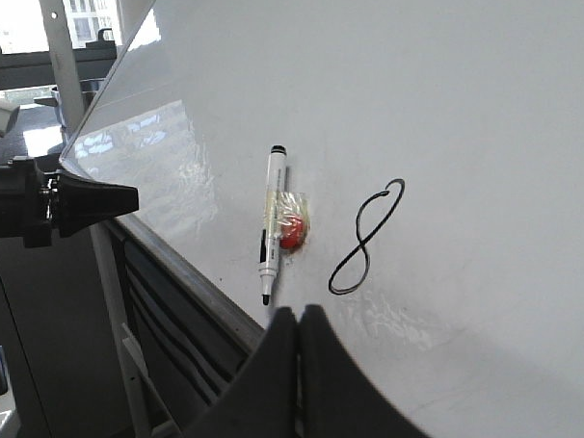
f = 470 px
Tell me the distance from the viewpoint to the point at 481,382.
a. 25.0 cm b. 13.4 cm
a
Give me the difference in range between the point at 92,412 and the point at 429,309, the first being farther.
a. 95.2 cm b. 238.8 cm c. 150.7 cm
a
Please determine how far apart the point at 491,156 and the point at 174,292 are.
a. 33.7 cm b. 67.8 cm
a
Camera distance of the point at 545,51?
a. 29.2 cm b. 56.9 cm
a
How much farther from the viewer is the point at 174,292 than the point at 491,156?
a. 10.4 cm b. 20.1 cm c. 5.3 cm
b
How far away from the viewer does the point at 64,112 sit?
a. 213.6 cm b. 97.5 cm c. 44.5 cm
b
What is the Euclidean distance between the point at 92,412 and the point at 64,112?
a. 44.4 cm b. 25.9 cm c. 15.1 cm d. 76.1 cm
d
